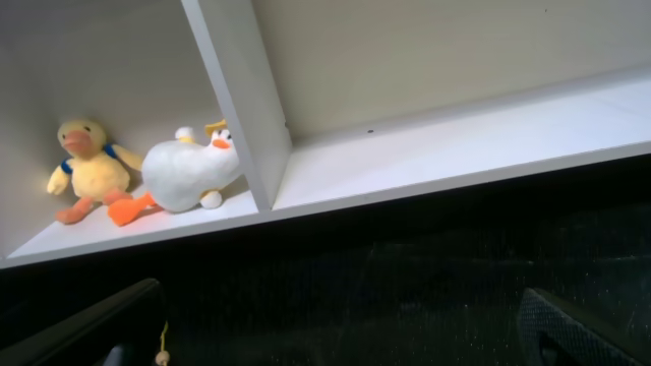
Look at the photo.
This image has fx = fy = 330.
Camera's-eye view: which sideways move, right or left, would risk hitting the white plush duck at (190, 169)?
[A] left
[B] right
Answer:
A
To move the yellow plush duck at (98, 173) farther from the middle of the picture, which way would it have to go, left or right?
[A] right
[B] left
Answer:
B
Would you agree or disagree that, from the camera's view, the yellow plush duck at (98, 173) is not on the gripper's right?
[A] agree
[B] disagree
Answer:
A
